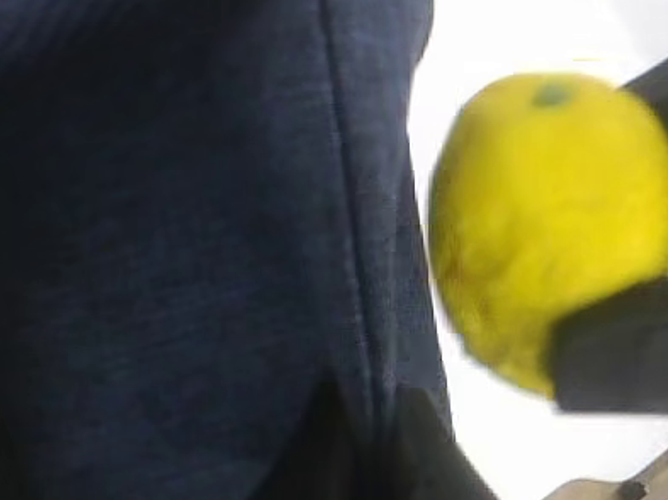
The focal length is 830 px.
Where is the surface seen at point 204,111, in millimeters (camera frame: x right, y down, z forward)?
(-16, -17, 105)

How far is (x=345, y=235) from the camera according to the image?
0.321ft

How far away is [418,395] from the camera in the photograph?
0.112 m

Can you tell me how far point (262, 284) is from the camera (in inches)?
4.26

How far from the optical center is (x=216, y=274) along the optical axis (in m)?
0.109

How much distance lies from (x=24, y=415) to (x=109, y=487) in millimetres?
15

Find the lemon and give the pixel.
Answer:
(551, 227)

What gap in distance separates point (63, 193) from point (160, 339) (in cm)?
2.2

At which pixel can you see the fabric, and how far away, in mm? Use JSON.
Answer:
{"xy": [118, 237], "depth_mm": 109}

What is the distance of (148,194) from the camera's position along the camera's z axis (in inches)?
4.23

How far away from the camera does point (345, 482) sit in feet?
0.301

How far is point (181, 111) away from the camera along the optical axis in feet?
0.344

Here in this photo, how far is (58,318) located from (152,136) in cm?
2.7

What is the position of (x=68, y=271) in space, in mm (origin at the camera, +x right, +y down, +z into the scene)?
(-34, 3, 110)

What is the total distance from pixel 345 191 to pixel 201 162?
0.021 meters

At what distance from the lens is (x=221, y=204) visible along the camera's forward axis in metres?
0.107
